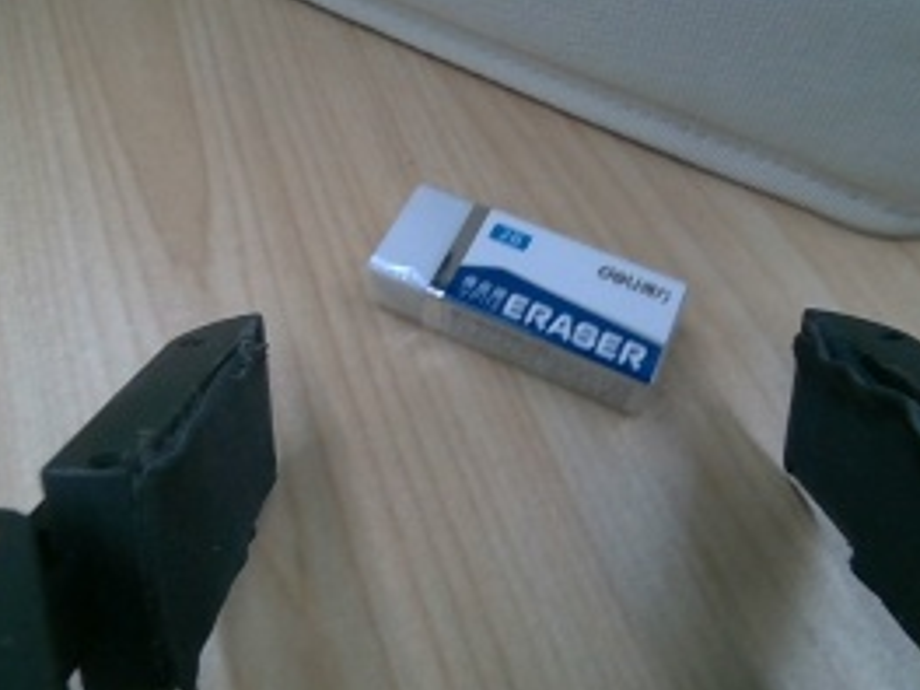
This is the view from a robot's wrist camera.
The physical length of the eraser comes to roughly 42 millimeters.
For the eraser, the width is 19 millimeters.
